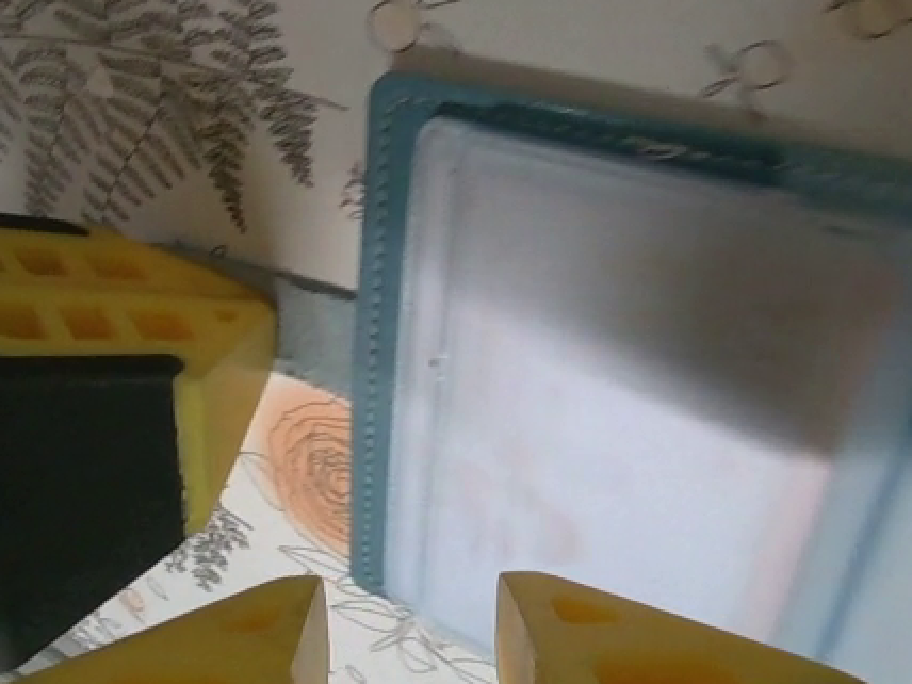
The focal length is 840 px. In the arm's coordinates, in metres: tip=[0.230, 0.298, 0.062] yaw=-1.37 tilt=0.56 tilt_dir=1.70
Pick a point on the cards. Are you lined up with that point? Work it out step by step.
Cards: pixel (610, 401)
Going straight down, the gripper lands at: (552, 438)
Gap right in the image ≈ 0.009 m
Gap up in the image ≈ 0.008 m
Image right, in the arm's axes = (cos(yaw), sin(yaw)) = (cos(-1.37), sin(-1.37)) = (0.199, -0.980)
Image up, in the arm's axes = (-sin(yaw), cos(yaw)) = (0.980, 0.199)
Move = gap right × image right + gap up × image up = 0.009 × (0.199, -0.980) + 0.008 × (0.980, 0.199) = (0.010, -0.007) m
Goal = tip + move = (0.230, 0.298) + (0.010, -0.007) = (0.240, 0.291) m
Length of the move = √(0.010² + (-0.007)²) = 0.012 m
Lined up (within 0.02 m)? 0.012 < 0.02, so yes
